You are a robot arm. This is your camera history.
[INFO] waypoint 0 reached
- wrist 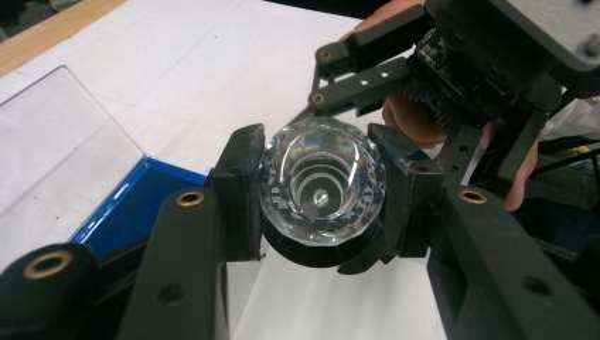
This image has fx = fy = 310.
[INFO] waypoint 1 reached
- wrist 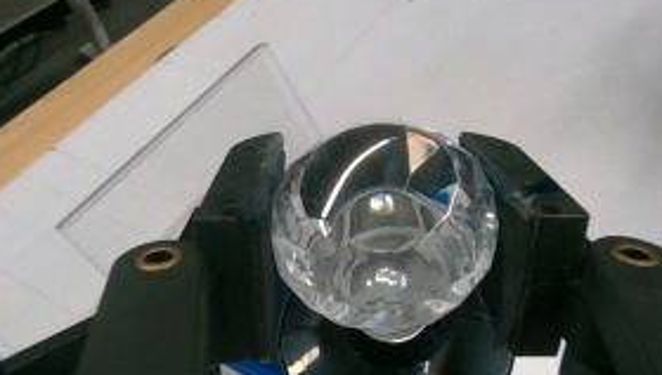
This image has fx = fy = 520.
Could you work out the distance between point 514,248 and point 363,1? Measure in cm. 43.2
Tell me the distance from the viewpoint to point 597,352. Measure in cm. 7.1
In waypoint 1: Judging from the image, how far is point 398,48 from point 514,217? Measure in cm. 35.4
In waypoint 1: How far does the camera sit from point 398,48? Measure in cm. 41.7
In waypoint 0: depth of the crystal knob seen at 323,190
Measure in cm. 9.6
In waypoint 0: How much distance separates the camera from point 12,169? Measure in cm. 20.9
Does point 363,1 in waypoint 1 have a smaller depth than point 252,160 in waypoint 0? no
